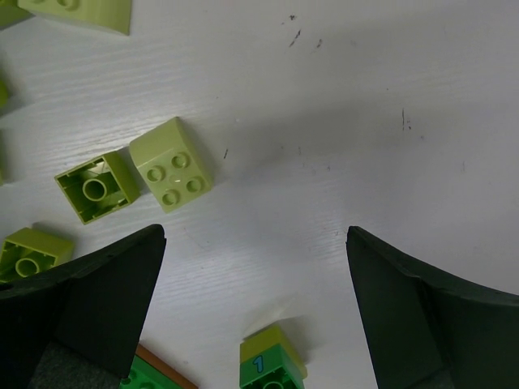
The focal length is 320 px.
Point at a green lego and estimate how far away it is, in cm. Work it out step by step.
Location: (166, 160)
Endpoints: (151, 131), (189, 201)
Apparent size = sqrt((189 - 151)^2 + (201 - 131)^2) = 80 px
Physical size ≈ 4.8 cm
Distance from the camera = focal length * physical size / apparent size = 320 * 4.8 / 80 = 19.2 cm
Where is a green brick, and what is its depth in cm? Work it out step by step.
Location: (271, 369)
Endpoints: (240, 366), (297, 366)
Apparent size = 297 - 240 = 57 px
Physical size ≈ 3.8 cm
Distance from the camera = focal length * physical size / apparent size = 320 * 3.8 / 57 = 21.3 cm
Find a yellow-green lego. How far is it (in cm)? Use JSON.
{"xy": [271, 336], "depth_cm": 22.4}
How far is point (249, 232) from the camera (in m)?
0.216
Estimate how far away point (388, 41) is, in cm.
19.2
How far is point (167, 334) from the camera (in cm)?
23.1
